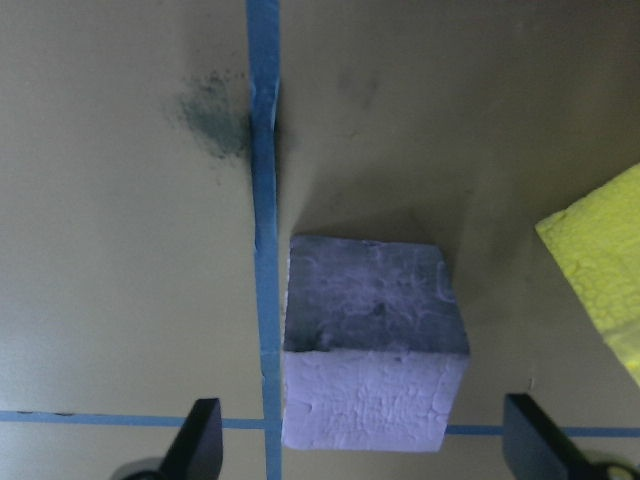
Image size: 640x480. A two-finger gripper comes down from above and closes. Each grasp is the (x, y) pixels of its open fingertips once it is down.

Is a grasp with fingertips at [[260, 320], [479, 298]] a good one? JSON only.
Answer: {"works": true}

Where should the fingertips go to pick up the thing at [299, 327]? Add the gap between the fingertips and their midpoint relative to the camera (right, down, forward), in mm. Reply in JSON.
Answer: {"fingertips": [[250, 326], [472, 350]], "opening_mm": 89, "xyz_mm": [15, 40, 183]}

